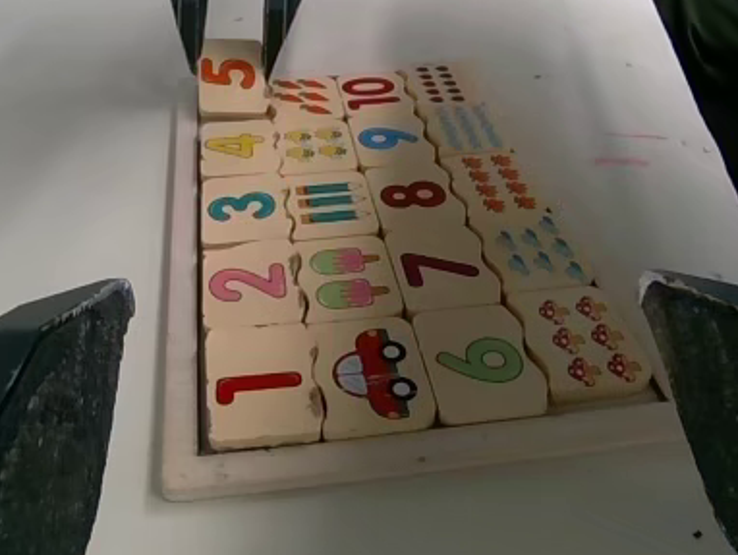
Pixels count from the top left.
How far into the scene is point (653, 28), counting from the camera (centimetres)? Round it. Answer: 37
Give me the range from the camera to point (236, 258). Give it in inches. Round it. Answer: 9
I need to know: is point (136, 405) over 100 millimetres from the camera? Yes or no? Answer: Yes.
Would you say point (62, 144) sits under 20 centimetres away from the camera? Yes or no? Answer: No.
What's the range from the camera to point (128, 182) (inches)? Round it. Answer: 10
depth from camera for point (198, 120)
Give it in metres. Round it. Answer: 0.29
